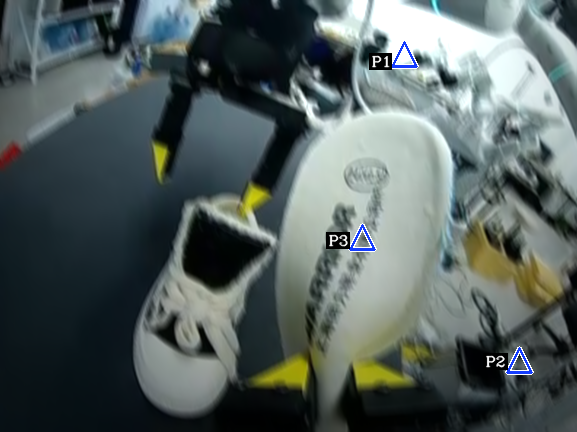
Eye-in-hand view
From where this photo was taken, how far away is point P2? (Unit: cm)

approximately 92.4 cm

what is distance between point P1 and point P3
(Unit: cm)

approximately 487.8 cm

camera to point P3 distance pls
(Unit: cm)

approximately 10.0 cm

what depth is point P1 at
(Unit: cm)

approximately 396.3 cm

